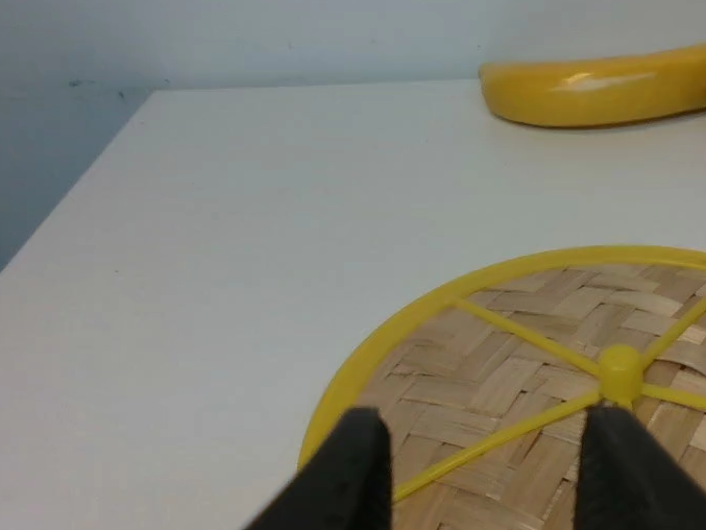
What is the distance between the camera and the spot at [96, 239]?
0.485 metres

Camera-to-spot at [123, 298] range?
0.440 metres

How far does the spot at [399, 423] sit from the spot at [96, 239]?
0.224 metres

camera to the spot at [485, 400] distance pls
0.316 metres

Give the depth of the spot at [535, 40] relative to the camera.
0.550 metres

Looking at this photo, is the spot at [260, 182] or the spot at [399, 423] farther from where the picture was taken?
the spot at [260, 182]

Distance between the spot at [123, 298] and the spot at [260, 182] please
0.104 metres

